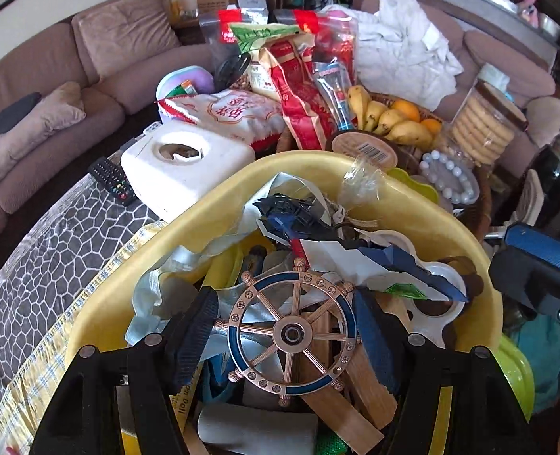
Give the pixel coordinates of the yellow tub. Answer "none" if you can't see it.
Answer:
(405, 210)
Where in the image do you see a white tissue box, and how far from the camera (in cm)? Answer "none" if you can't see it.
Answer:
(183, 167), 25.2 centimetres
